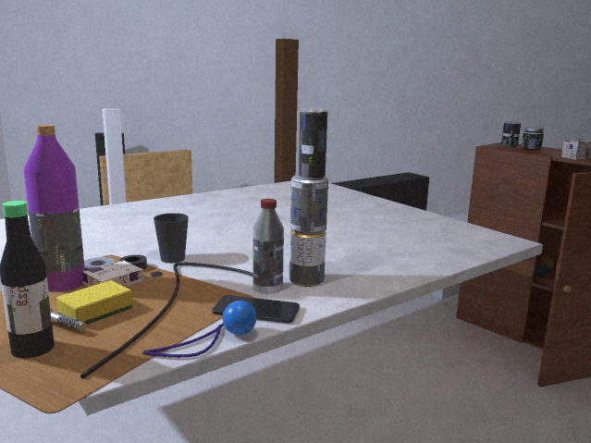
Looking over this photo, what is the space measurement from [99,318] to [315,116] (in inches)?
20.72

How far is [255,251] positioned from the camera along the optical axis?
1044 millimetres

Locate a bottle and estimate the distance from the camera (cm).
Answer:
(55, 211), 100.3 cm

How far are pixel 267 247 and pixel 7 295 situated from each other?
17.29 inches

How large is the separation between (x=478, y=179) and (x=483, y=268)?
1273 millimetres

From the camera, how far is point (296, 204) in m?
1.05

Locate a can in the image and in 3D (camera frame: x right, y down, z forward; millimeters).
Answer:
(309,205), at (27, -31, 1045)

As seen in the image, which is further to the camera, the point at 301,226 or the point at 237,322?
the point at 301,226

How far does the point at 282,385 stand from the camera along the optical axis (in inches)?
81.39

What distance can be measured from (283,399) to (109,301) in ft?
3.91

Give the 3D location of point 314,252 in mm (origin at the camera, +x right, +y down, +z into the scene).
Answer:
(39, 63, 1074)

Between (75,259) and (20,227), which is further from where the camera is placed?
(75,259)

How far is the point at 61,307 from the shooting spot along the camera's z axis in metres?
0.93

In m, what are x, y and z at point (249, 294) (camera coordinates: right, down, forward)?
(-0.090, 0.143, 1.053)

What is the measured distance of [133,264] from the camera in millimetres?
1143

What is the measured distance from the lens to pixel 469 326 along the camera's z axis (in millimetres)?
2555

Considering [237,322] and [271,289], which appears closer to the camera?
[237,322]

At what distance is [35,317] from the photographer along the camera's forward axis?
80.3cm

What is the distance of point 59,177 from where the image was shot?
0.99 metres
